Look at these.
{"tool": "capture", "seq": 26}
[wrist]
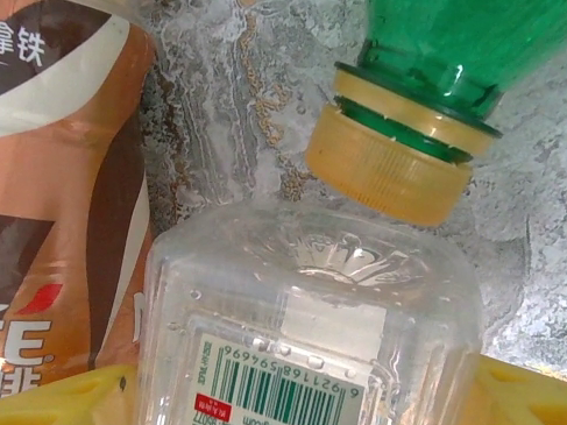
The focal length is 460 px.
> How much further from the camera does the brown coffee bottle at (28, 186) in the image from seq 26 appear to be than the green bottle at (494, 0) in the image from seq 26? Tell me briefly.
2.7 cm.
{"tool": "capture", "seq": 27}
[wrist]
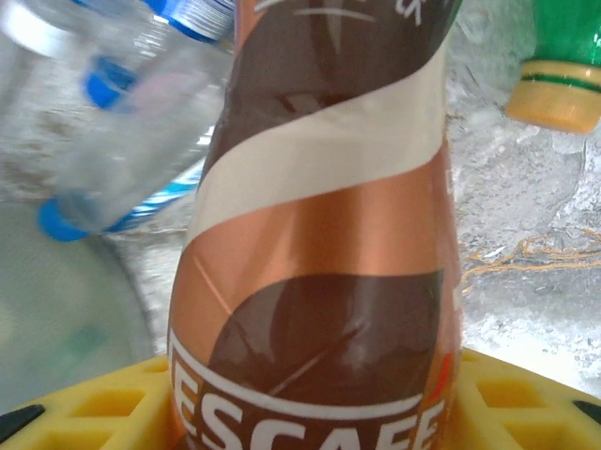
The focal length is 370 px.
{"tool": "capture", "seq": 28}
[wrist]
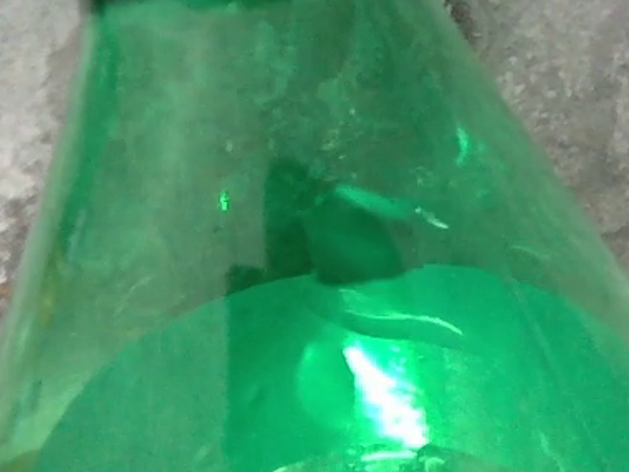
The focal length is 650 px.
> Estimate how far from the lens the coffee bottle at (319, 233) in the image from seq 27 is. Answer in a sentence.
The depth is 5.0 cm.
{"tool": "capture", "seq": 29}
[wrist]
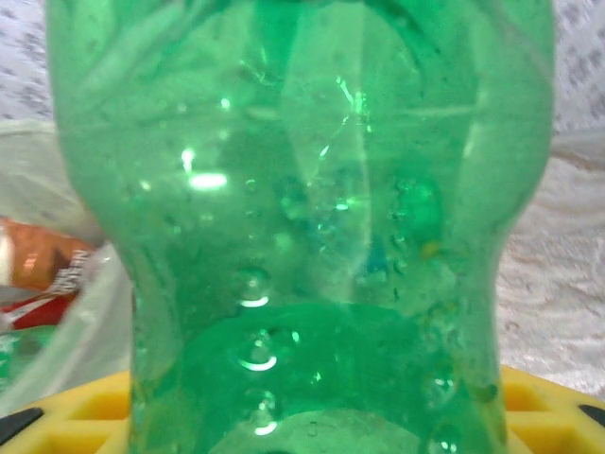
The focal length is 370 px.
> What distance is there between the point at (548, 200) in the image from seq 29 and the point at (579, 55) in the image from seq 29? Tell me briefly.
roughly 19.0 cm
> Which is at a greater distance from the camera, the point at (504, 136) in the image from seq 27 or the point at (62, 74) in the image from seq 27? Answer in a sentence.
My answer is the point at (62, 74) in the image from seq 27.
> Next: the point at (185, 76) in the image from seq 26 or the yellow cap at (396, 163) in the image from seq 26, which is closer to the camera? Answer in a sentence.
That's the yellow cap at (396, 163) in the image from seq 26.
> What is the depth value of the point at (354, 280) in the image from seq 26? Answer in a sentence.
It's 7.3 cm away.
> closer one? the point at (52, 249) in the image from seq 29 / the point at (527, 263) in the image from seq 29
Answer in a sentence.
The point at (52, 249) in the image from seq 29 is nearer the lens.
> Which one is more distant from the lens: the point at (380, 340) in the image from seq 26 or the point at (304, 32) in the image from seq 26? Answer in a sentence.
My answer is the point at (304, 32) in the image from seq 26.
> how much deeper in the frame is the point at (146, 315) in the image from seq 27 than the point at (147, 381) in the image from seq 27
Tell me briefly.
Roughly 19.3 cm farther from the camera.
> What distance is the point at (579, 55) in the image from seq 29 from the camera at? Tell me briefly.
Close to 47.3 cm.
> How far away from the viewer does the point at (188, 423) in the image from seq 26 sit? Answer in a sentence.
I'd say 7.2 cm.
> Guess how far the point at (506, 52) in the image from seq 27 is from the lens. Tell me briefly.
Depth: 16.0 cm.
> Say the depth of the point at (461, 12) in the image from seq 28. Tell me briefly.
Roughly 8.2 cm.
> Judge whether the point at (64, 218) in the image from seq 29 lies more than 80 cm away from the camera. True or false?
false
